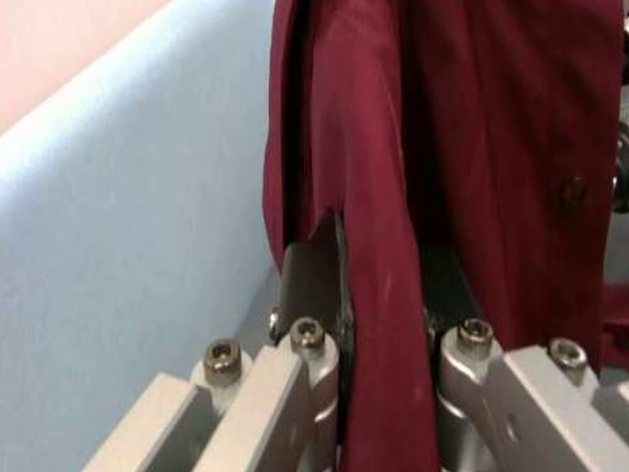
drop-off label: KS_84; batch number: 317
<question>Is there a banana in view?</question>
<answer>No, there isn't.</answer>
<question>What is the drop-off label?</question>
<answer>The drop-off label is KS_84.</answer>
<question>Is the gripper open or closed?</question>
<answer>The gripper looks open, with a gap between its fingers.</answer>
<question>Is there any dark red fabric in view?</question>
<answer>Yes, there is.</answer>
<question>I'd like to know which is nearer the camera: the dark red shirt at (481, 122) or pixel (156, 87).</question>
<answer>the dark red shirt at (481, 122)</answer>
